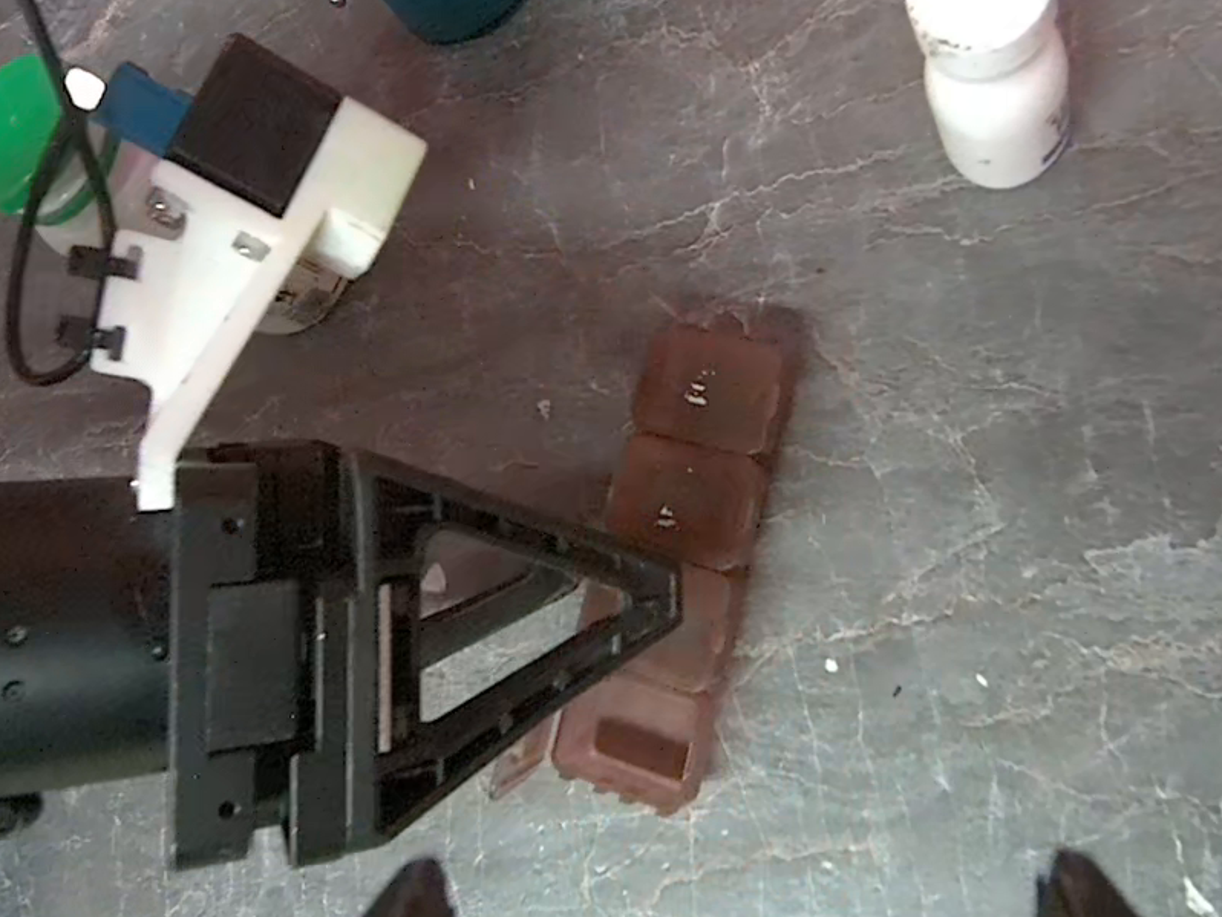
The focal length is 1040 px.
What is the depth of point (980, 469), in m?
0.270
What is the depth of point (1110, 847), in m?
0.240
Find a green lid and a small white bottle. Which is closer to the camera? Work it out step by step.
Green lid: pixel (16, 110), depth: about 26.5 cm
Small white bottle: pixel (985, 22), depth: about 22.0 cm
Compare the depths: 22.0 < 26.5
Closer: small white bottle
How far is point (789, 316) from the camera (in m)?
0.298
